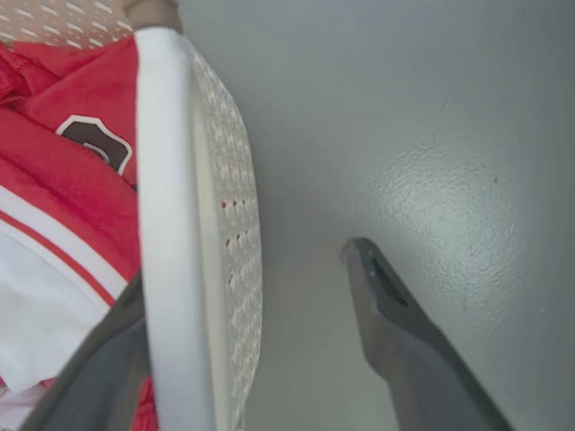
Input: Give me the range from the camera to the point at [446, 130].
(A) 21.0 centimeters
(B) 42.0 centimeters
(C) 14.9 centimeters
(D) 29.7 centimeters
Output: A
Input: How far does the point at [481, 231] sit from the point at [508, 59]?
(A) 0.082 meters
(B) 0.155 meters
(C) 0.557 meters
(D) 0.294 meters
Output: A
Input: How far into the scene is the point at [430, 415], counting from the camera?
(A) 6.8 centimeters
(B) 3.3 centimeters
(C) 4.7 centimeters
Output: A
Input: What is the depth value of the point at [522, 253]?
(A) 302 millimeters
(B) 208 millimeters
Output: B
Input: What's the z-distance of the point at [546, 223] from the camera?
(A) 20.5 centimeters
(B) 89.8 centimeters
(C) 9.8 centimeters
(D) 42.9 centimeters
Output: A
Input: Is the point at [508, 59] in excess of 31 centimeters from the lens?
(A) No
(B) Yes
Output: A
